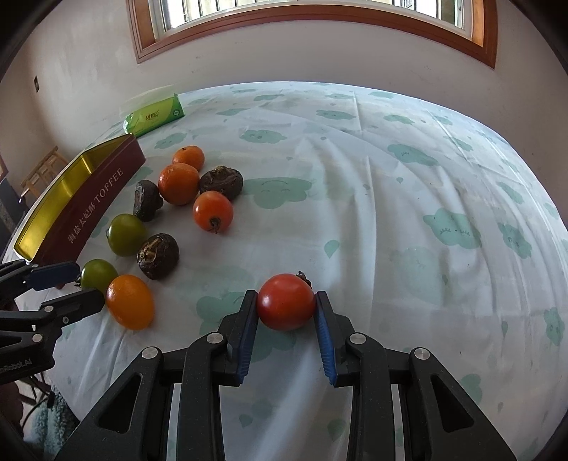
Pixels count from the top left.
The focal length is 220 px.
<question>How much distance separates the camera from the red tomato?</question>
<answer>about 103 mm</answer>
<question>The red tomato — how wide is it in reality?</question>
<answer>about 30 mm</answer>
